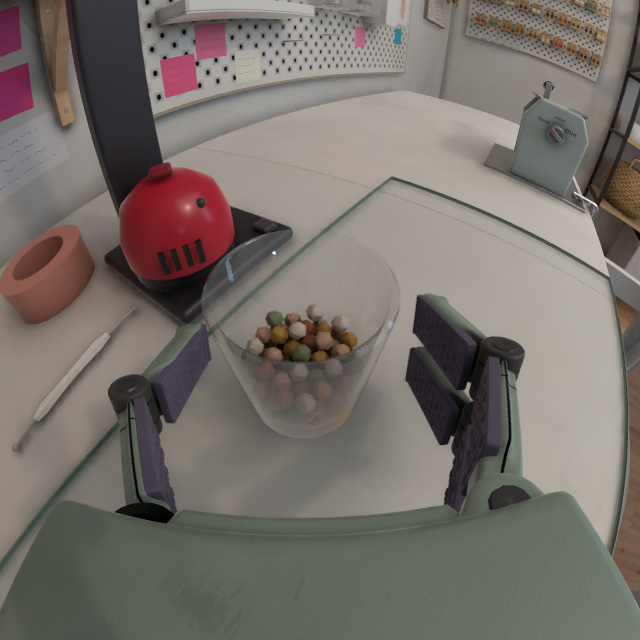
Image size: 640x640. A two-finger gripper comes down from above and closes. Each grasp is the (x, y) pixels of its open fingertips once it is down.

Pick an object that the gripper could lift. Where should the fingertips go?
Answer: [[63, 367], [82, 389]]

